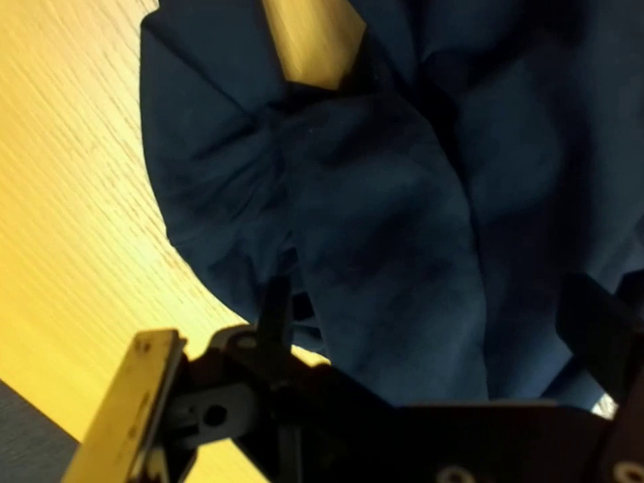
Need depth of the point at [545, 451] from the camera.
Close to 3.3 inches.

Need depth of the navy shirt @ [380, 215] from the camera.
Close to 7.8 inches.

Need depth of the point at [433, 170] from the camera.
Close to 7.6 inches.

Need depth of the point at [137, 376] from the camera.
Close to 3.9 inches.

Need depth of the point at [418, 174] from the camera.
Close to 7.6 inches.

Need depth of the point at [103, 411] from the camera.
Close to 3.6 inches.

